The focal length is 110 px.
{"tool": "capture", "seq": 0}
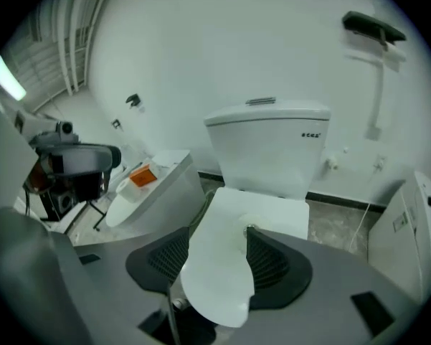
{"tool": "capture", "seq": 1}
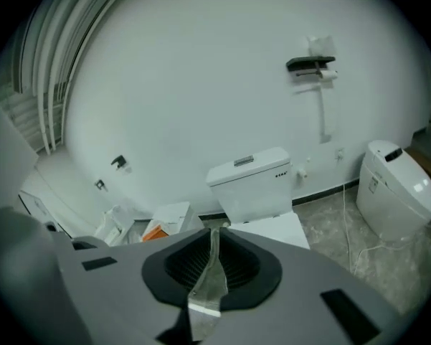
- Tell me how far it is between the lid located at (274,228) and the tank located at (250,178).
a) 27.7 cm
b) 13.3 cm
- a) 27.7 cm
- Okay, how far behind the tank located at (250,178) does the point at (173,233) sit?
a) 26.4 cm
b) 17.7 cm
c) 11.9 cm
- b) 17.7 cm
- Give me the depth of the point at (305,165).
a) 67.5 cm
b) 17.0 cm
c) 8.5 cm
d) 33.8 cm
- a) 67.5 cm
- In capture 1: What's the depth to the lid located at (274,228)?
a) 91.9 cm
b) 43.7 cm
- b) 43.7 cm
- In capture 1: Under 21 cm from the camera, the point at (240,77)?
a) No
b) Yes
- a) No
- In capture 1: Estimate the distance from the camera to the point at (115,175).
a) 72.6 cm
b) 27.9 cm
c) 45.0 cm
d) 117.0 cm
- d) 117.0 cm
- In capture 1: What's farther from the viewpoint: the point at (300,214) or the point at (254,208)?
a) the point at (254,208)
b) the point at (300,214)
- b) the point at (300,214)
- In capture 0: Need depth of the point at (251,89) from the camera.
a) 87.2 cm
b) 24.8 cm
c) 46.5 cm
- c) 46.5 cm
